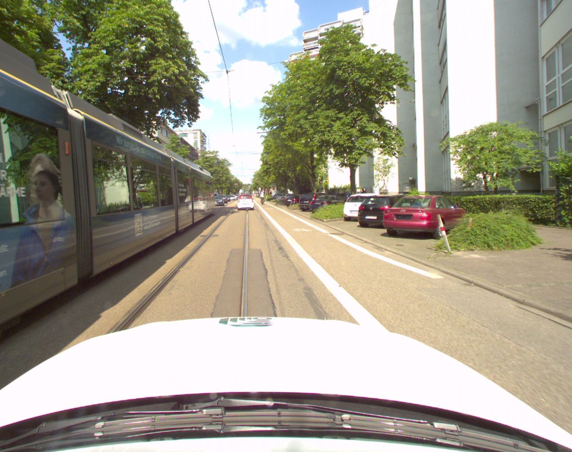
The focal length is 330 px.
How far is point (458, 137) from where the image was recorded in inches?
713

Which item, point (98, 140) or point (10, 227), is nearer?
point (10, 227)

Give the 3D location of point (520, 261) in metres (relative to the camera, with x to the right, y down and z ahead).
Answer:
(4.63, 0.66, 7.42)

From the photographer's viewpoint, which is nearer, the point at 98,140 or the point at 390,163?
the point at 98,140

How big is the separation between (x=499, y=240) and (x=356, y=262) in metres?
4.10

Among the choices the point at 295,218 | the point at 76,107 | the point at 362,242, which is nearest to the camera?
the point at 76,107

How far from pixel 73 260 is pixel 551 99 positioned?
22.4 metres

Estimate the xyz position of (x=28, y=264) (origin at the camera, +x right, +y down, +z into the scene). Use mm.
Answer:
(-2971, 450, 3415)

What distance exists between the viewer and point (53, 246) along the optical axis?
388 centimetres

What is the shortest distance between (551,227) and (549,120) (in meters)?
7.42

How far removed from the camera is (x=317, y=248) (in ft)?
30.8

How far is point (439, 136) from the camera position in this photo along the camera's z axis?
2605 cm

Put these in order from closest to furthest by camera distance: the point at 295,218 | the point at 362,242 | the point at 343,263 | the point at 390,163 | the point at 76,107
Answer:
the point at 76,107
the point at 343,263
the point at 362,242
the point at 295,218
the point at 390,163

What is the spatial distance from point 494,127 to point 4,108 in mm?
19311

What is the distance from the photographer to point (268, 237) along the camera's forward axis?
1157cm

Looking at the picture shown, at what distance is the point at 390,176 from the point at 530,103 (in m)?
15.5

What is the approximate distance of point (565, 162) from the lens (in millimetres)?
13064

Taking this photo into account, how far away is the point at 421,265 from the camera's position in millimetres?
7589

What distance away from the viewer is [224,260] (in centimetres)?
761

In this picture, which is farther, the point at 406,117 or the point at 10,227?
the point at 406,117

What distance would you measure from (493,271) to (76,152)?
757 cm

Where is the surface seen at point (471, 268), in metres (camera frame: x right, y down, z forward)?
(3.49, 0.76, 6.99)

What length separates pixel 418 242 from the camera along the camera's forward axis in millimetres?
10422
